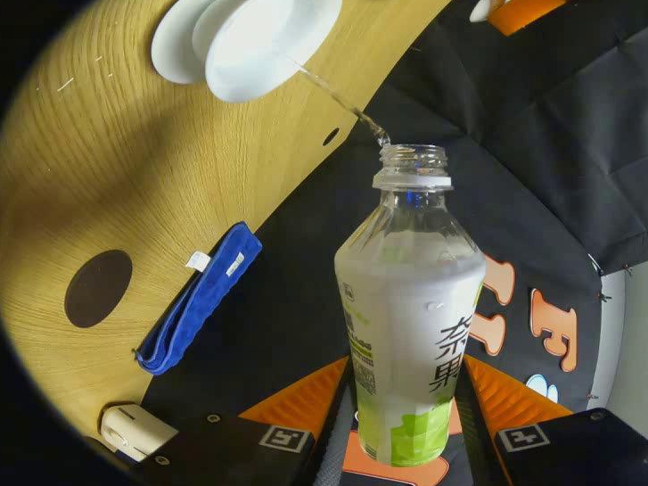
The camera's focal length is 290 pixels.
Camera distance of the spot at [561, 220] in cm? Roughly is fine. 84cm
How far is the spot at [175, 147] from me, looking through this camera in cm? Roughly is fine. 17cm
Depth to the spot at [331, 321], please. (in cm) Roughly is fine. 51cm
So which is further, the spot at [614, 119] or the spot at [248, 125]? The spot at [614, 119]
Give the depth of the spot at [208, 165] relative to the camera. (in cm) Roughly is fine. 24cm
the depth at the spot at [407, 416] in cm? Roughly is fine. 10cm
